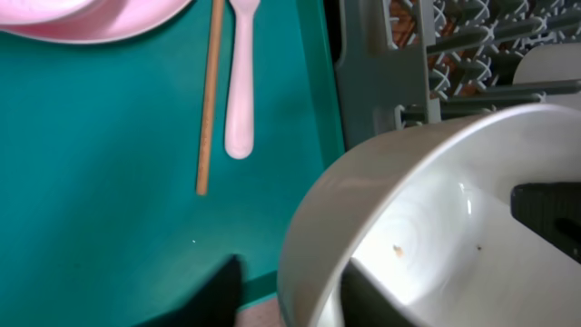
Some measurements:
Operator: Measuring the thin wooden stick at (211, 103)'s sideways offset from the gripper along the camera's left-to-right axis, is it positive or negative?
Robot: negative
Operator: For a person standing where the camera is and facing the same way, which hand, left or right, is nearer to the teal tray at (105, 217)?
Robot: left
